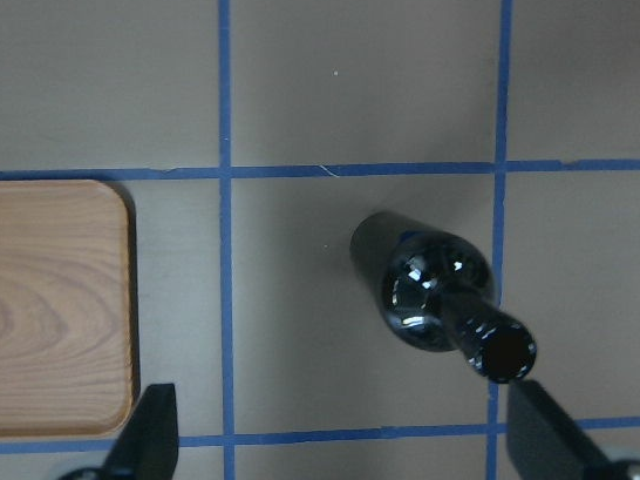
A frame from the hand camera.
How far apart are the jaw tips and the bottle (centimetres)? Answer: 17.2 centimeters
